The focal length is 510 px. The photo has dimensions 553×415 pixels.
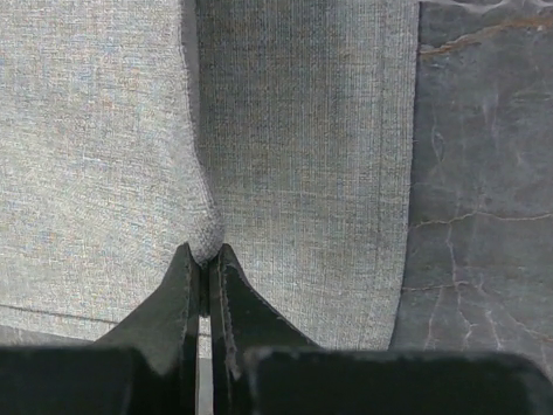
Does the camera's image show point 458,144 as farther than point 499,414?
Yes

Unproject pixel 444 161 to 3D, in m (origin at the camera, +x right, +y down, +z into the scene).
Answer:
(0.052, -0.014, 0.167)

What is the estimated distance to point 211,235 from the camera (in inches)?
5.48

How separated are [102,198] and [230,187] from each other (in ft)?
0.175

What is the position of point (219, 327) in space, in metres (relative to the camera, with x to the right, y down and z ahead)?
(-0.010, 0.020, 0.085)

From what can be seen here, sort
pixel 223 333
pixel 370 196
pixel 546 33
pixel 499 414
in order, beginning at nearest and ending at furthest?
pixel 499 414 → pixel 223 333 → pixel 546 33 → pixel 370 196

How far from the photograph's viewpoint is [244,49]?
0.547 ft

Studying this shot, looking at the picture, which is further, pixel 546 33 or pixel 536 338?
pixel 536 338

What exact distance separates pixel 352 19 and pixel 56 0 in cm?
10.5

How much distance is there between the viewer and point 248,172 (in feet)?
0.588

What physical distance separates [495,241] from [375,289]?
0.134 ft

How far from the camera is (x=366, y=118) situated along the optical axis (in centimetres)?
16.7

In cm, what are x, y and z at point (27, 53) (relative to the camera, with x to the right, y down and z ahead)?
(-9.5, -5.9, 18.1)

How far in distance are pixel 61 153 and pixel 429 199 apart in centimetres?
13.7

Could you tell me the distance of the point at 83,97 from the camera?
0.182 metres

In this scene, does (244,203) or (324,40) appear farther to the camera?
(244,203)

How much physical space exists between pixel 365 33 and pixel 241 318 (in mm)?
106

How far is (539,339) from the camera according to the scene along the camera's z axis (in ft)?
0.585

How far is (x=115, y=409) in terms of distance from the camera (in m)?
0.032

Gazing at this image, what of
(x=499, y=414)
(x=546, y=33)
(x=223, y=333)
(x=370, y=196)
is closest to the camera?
(x=499, y=414)

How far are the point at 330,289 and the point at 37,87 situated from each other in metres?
0.134

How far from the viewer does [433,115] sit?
163mm

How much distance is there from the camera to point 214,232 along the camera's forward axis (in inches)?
5.55
